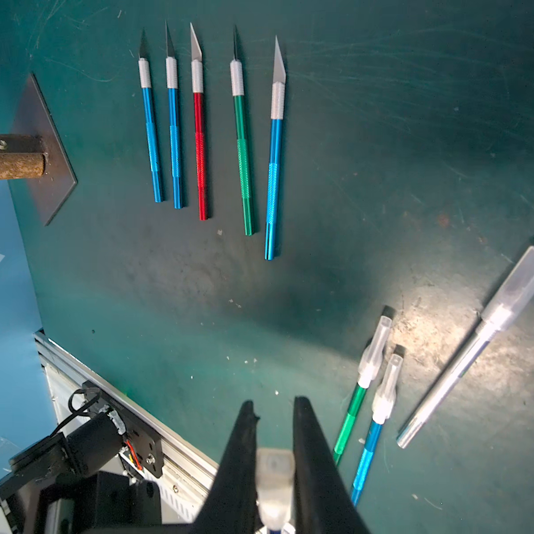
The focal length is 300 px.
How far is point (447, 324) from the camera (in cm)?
17.0
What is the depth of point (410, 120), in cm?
15.7
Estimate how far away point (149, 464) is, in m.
0.412
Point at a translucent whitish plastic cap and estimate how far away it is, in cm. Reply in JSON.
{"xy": [373, 353], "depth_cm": 19.1}
